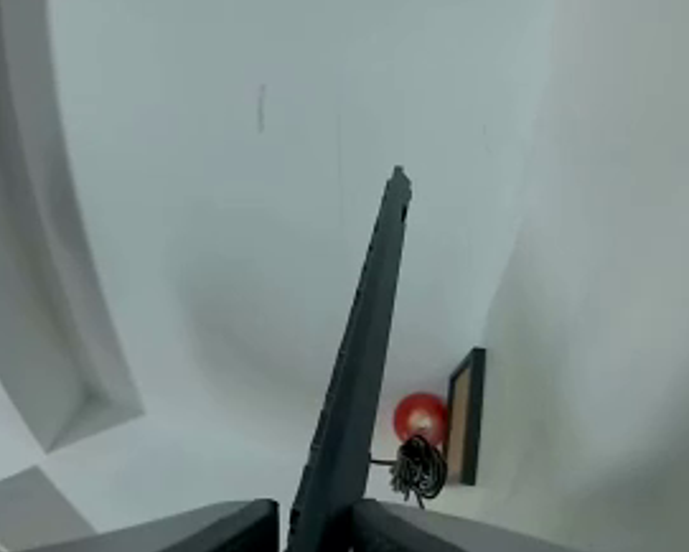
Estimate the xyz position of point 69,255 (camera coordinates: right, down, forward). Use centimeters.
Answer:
(-42.1, -3.8, 51.0)

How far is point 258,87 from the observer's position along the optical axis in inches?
14.74

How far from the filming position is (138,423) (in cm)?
69.7

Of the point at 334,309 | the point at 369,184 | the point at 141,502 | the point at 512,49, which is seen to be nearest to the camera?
the point at 512,49

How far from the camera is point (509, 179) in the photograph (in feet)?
1.252

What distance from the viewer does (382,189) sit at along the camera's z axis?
0.411 metres

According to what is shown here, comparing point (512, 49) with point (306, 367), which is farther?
point (306, 367)

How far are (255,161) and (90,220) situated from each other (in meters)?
0.269

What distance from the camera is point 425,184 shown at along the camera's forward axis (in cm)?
40.3

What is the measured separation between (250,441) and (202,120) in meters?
0.554

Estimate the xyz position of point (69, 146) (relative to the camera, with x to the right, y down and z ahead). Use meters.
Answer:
(-0.355, -0.178, 0.424)

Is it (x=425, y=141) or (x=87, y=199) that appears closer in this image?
(x=425, y=141)

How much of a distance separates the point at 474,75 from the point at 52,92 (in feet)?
1.624

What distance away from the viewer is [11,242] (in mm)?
513

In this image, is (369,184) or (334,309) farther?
(334,309)

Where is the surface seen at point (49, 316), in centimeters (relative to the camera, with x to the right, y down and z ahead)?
(-53.5, 6.6, 58.2)

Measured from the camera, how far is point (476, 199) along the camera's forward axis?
1.310 ft

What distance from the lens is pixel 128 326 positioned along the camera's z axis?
562 mm

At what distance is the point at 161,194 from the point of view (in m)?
0.444

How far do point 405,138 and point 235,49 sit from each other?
19.6 cm

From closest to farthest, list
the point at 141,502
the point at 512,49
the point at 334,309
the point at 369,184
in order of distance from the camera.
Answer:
the point at 512,49
the point at 369,184
the point at 334,309
the point at 141,502

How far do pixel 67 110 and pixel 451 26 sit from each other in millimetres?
453

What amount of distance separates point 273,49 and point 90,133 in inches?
10.13
